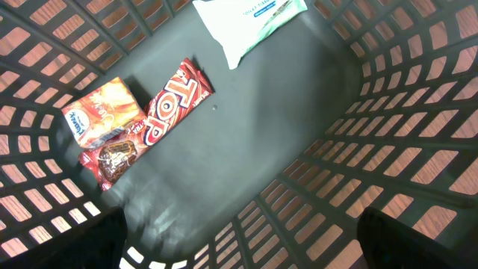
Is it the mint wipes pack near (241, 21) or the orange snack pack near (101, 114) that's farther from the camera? mint wipes pack
